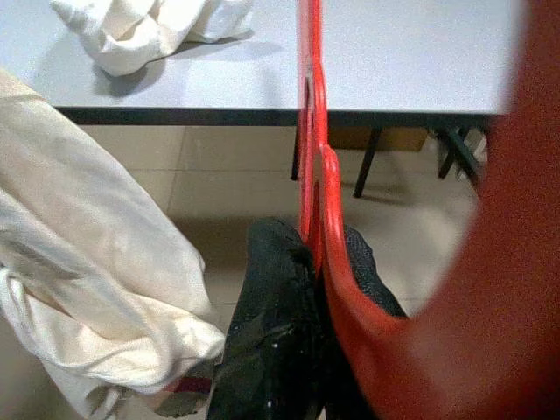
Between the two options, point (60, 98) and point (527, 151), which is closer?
point (527, 151)

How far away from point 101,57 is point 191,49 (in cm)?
11.2

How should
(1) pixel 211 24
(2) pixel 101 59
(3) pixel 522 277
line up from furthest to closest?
(1) pixel 211 24, (2) pixel 101 59, (3) pixel 522 277

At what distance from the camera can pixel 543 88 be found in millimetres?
62

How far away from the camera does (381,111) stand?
298 millimetres

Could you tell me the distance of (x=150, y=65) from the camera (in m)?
0.313

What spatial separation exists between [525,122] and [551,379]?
0.129 ft

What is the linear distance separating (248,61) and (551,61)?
301mm

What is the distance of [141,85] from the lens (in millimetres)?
290

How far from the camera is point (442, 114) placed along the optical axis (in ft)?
0.991

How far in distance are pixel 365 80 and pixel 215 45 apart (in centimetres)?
15.1

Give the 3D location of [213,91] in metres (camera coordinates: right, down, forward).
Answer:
(-0.053, -0.094, 0.295)

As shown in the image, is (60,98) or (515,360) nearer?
(515,360)

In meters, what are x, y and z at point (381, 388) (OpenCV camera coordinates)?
(0.019, 0.033, 0.063)

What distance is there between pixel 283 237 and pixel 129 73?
0.283 meters

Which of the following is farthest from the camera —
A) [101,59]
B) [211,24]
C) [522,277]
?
[211,24]

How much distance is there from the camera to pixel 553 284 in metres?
0.046

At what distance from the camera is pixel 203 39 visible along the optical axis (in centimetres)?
34.2

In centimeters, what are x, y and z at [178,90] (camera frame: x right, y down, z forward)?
(-8.0, -9.3, 29.1)

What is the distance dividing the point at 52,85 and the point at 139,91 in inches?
2.65

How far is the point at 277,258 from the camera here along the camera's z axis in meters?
0.073

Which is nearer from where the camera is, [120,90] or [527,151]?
[527,151]

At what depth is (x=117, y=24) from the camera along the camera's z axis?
0.253 metres
